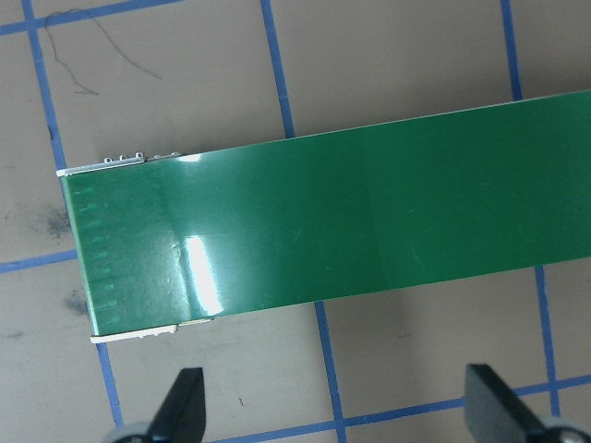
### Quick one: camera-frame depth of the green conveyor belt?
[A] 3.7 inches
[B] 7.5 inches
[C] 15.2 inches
C

